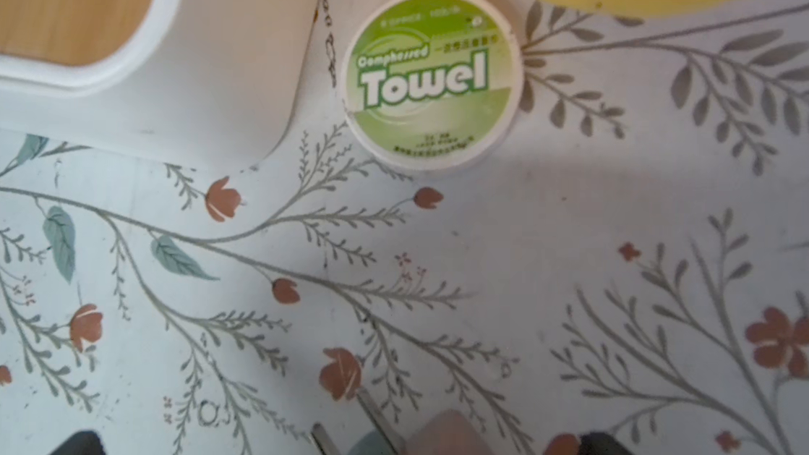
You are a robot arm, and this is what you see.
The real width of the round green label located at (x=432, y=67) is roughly 4.3 centimetres.
